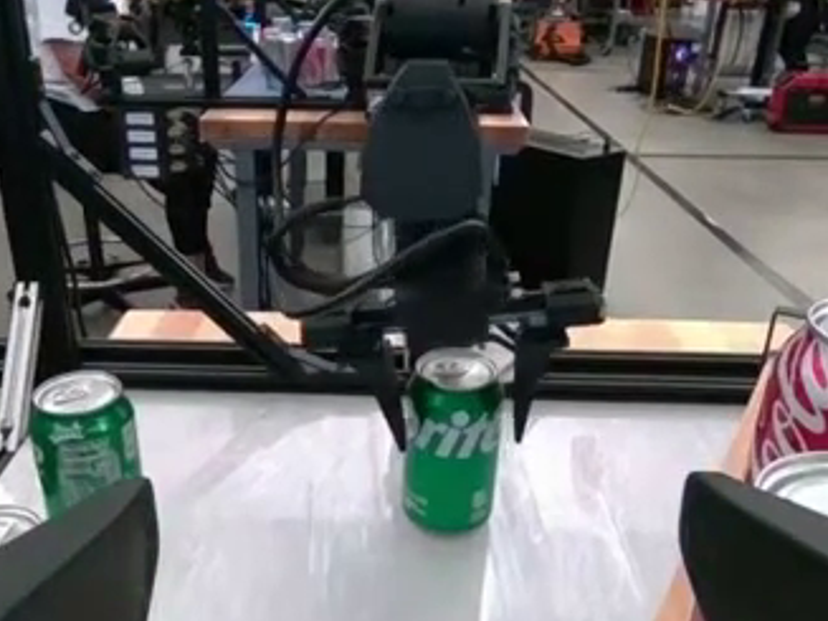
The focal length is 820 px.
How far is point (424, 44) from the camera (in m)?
0.45
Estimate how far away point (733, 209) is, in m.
4.26
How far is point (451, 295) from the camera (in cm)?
46.2
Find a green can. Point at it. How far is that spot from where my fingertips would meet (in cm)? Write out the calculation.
Where the fingertips would meet: pixel (431, 531), depth: about 10.9 cm
Green can: pixel (457, 391), depth: about 53.0 cm
Forward = object depth - fingertip depth = 53.0 - 10.9 = 42.1 cm
Right of the fingertips: about 5.8 cm
Down from the fingertips: about -1.9 cm
Straight-line distance = sqrt(forward^2 + right^2 + down^2) = sqrt(42.1^2 + 5.8^2 + (-1.9)^2) = 42.5 cm
